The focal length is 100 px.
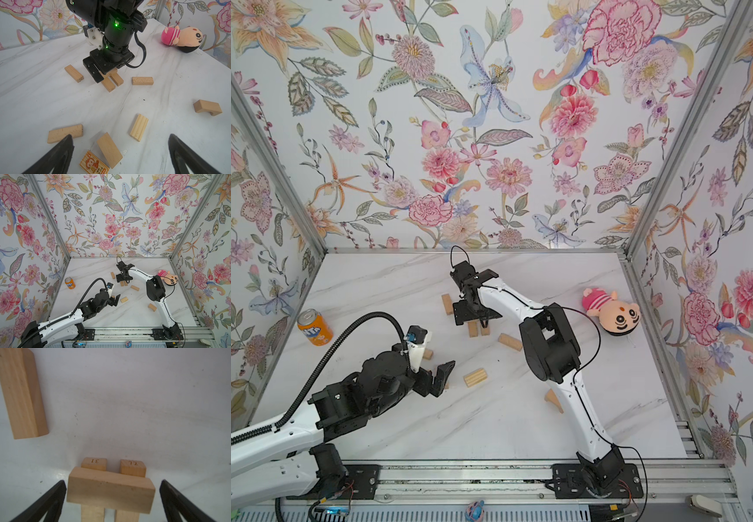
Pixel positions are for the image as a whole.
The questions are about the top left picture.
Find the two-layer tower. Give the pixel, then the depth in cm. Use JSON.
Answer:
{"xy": [111, 82], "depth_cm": 33.0}

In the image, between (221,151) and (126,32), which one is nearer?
(126,32)

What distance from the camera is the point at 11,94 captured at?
1.018ft

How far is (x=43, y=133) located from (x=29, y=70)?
0.234 metres

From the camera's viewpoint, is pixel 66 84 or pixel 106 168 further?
pixel 66 84

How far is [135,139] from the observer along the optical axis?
247mm

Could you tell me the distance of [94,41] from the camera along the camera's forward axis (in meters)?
0.273

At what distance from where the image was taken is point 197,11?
50.2 cm

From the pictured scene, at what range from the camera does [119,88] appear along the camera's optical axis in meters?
0.336

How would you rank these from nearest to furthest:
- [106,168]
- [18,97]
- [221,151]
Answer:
[106,168] < [221,151] < [18,97]

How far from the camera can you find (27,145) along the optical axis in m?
0.241

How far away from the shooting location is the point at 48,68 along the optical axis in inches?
14.58

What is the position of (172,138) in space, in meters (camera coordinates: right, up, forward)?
(0.052, -0.043, 0.087)

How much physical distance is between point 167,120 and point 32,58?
526 millimetres

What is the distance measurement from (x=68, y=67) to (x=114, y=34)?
24.8 cm

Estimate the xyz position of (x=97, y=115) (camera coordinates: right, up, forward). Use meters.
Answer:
(-0.050, -0.075, 0.284)

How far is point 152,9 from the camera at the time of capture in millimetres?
676

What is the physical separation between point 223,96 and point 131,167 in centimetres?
40.0
